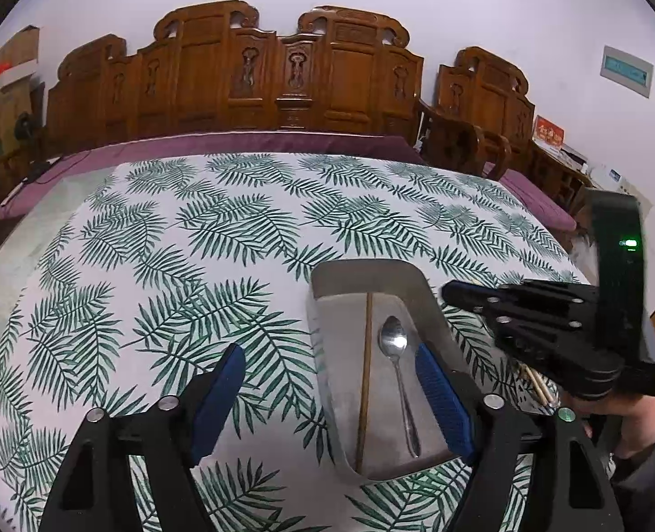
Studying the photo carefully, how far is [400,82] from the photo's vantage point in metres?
1.098

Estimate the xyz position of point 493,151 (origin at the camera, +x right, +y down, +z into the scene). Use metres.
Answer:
(0.607, -0.427, 0.824)

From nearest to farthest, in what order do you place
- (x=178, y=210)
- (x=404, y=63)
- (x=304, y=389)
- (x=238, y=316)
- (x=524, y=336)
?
(x=524, y=336) → (x=304, y=389) → (x=238, y=316) → (x=178, y=210) → (x=404, y=63)

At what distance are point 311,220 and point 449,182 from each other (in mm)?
425

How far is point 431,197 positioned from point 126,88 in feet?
4.830

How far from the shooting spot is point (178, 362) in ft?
0.769

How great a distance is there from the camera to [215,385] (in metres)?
0.088

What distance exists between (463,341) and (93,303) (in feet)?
1.522

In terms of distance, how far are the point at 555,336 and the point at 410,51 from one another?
4.802ft

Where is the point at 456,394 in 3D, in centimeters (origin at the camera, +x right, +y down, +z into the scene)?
(4.5, 4.4, 8.1)

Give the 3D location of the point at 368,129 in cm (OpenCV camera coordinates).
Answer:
(19.4, -64.8, 120.0)

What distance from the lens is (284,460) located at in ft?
0.606

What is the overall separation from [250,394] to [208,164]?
0.520 meters

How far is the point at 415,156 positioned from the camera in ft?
3.483

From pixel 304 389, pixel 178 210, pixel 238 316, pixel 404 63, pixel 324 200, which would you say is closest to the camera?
pixel 304 389

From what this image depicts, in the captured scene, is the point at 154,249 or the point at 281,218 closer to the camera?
the point at 154,249

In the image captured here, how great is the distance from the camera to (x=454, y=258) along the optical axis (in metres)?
0.408

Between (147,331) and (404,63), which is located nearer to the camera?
(147,331)

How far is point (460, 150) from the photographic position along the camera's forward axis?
32.93 inches

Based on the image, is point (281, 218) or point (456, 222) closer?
point (281, 218)

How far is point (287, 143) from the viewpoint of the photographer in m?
0.998

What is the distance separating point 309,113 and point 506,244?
1.030 meters

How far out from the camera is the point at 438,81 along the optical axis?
3.672 feet
